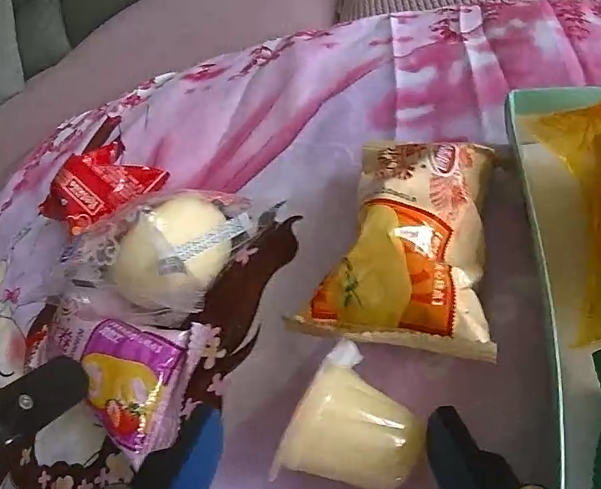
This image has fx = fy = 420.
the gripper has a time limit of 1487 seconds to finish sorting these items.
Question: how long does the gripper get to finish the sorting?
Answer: 1487 seconds

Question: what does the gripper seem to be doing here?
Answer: picking up a snack

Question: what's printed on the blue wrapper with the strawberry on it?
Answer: the wrapper with the strawberry is purple and pink, not blue.

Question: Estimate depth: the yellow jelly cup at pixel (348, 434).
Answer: Approximately 10.3 cm.

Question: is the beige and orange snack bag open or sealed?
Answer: it looks sealed

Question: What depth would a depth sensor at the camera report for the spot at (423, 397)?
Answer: Approximately 12.9 cm.

